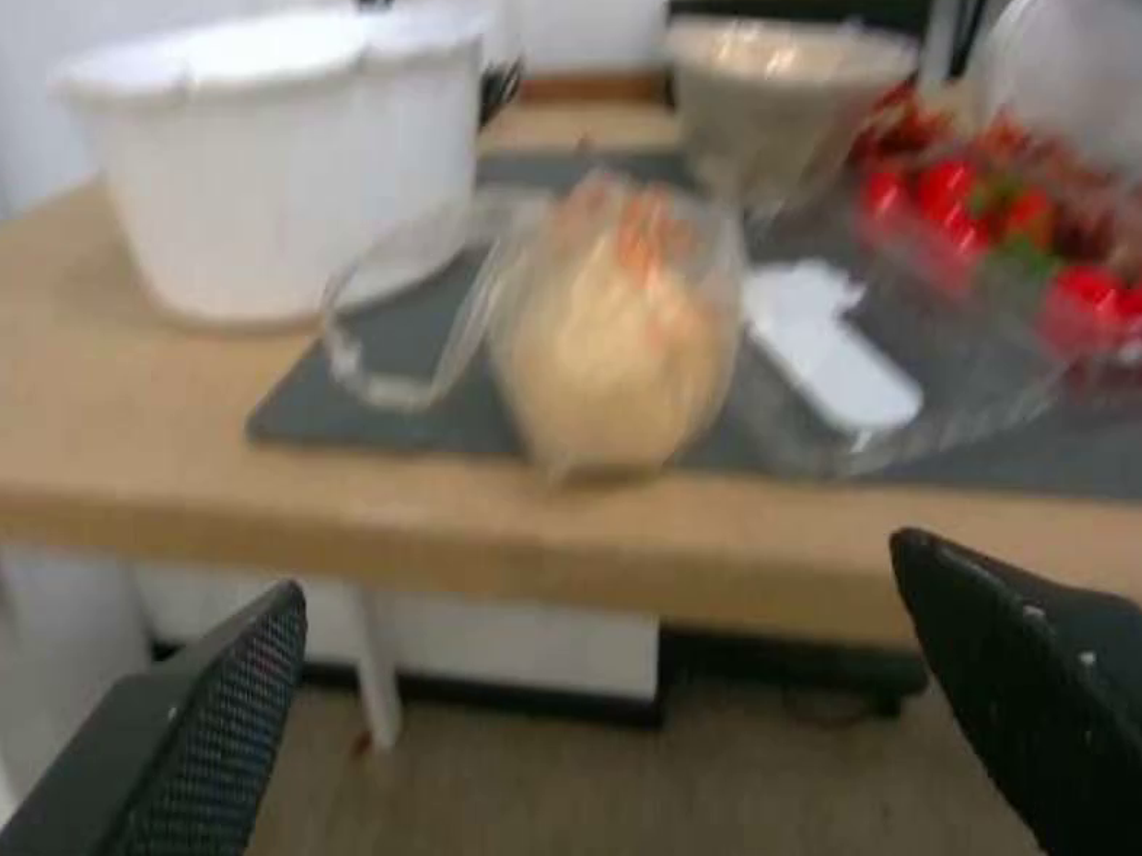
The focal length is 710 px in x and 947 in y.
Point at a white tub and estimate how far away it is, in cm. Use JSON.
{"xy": [266, 144], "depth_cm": 30.7}
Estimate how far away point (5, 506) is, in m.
0.28
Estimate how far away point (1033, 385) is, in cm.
23.9
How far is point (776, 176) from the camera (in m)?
0.39
